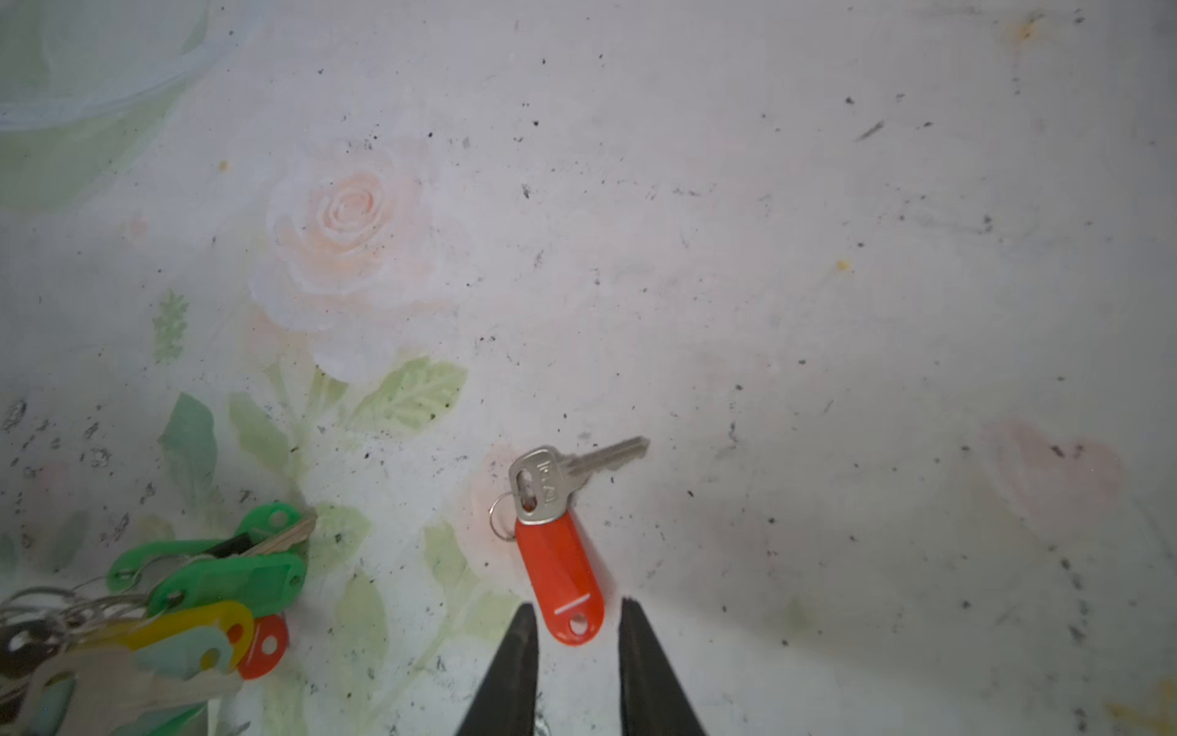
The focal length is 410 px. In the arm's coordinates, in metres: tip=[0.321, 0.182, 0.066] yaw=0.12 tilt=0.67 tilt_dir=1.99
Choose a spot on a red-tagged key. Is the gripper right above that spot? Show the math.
Red-tagged key: pixel (556, 561)
Spot straight below the gripper: (608, 565)
Offset right in the picture ≈ -0.018 m
Offset up in the picture ≈ 0.002 m
Picture right, in the arm's axes = (cos(yaw), sin(yaw)) = (cos(0.12), sin(0.12)) = (0.993, 0.120)
Picture up, in the arm's axes = (-sin(yaw), cos(yaw)) = (-0.120, 0.993)
Move = offset right × picture right + offset up × picture up = -0.018 × (0.993, 0.120) + 0.002 × (-0.120, 0.993) = (-0.018, 0.000) m
New position = tip + move = (0.321, 0.182) + (-0.018, 0.000) = (0.303, 0.182) m
Distance to move = √((-0.018)² + 0.000²) = 0.018 m
Lined up (within 0.02 m)? 0.018 < 0.02, so yes
